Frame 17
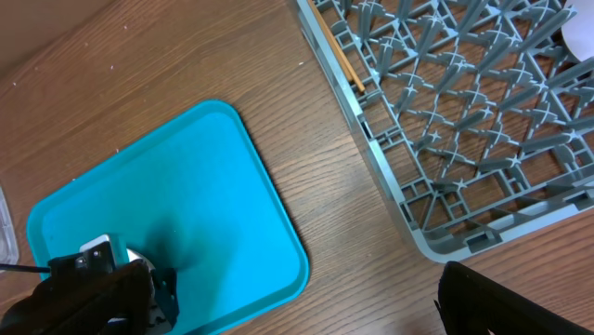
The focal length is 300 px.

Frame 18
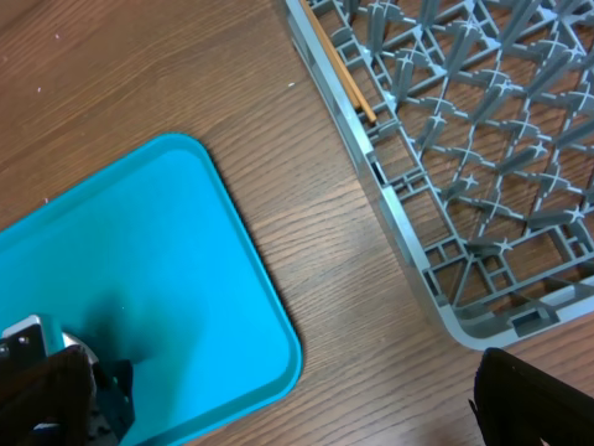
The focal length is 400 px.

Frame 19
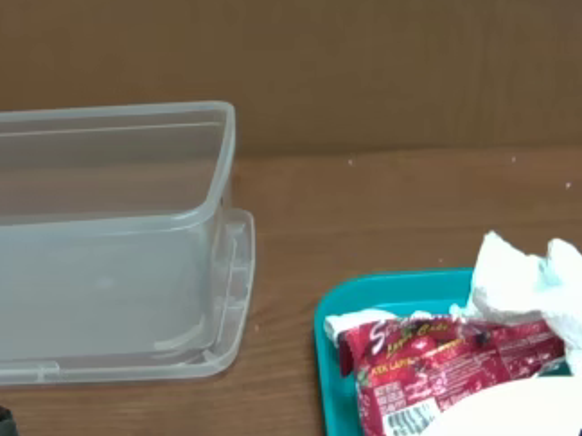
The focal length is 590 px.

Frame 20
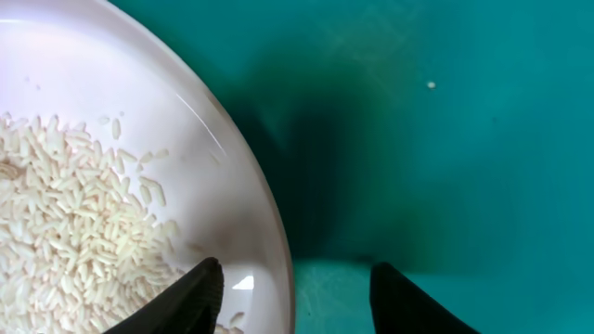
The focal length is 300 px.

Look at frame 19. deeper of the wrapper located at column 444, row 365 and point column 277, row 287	point column 277, row 287
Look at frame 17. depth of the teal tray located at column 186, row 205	0.45 m
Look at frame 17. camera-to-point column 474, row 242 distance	0.28 m
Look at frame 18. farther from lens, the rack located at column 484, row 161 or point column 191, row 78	point column 191, row 78
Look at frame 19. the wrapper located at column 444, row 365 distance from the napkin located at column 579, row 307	0.08 m
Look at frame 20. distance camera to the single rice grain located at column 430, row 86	0.09 m
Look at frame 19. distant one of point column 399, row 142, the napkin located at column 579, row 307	point column 399, row 142
